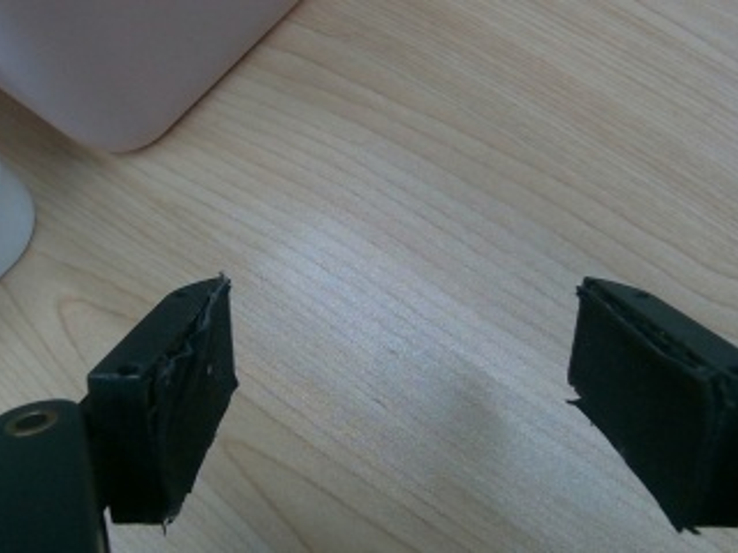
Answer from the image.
Input: Find a pink box. Give the pixel, then the depth in centimetres.
Output: column 102, row 67, 13.4 cm
Input: From the camera, how far is the point at column 56, row 243?
Output: Around 15.7 cm.
